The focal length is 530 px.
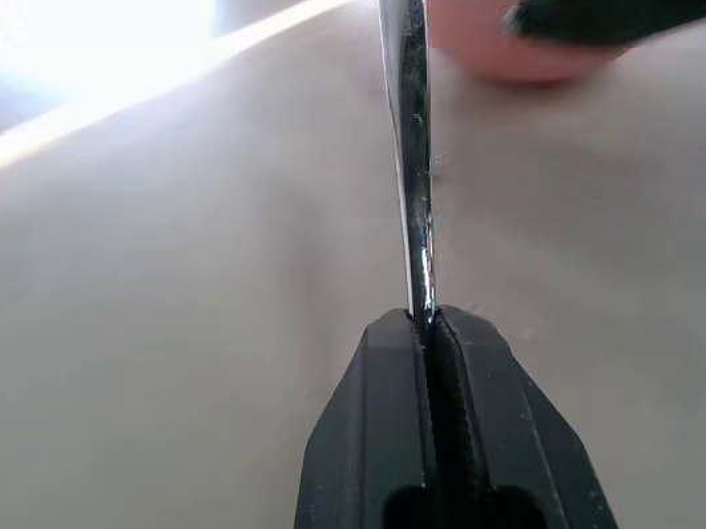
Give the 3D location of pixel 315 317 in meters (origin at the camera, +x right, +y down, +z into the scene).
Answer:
(-0.011, 0.015, 0.153)

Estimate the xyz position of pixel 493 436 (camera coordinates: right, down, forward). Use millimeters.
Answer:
(17, 21, 61)

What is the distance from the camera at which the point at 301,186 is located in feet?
0.65

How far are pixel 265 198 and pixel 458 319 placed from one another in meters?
0.13

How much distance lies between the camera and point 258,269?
0.17 meters

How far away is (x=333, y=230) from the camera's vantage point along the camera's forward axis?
17.9cm

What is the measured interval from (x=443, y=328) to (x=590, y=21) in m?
0.10

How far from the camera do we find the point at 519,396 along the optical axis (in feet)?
0.22

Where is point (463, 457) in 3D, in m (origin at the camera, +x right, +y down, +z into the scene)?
(0.014, 0.024, 0.063)

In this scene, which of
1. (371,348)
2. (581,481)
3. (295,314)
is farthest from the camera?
(295,314)

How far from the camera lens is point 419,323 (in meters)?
0.09

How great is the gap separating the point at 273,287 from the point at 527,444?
0.372 ft

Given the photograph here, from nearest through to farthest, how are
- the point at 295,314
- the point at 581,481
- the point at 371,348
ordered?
the point at 581,481
the point at 371,348
the point at 295,314

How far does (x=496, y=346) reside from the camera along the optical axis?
0.07 meters

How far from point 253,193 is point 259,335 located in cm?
6.9

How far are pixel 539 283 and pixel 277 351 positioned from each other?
0.08 meters

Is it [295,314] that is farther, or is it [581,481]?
[295,314]

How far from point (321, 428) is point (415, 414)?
0.01 m

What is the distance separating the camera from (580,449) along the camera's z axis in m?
0.06

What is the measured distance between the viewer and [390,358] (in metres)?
0.07

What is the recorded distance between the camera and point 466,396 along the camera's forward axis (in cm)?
6.7
